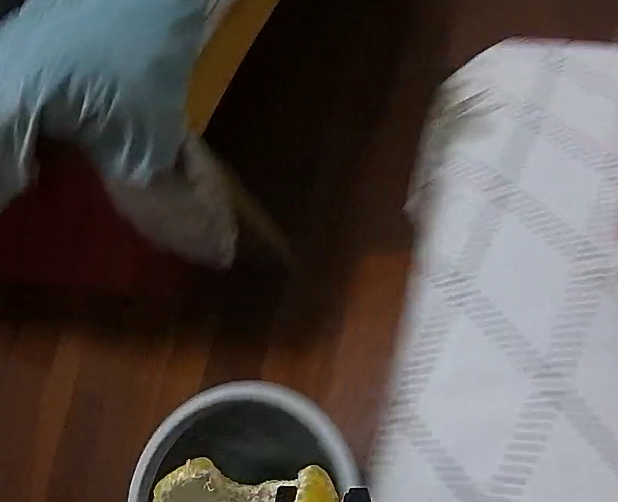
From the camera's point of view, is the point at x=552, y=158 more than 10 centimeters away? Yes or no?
Yes.
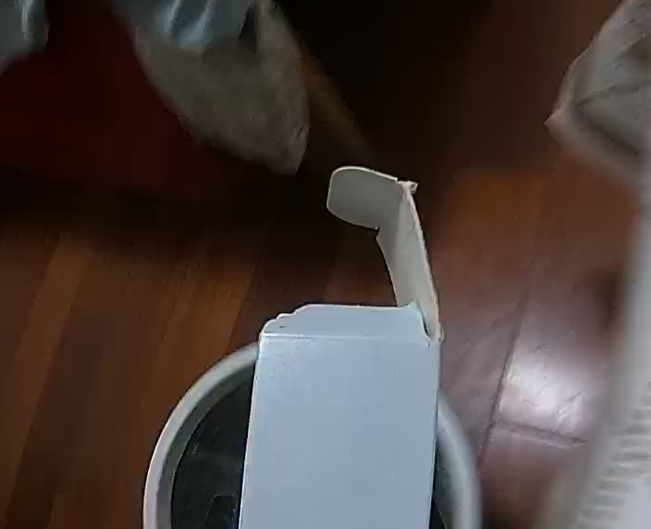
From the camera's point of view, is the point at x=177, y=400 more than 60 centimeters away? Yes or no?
Yes.
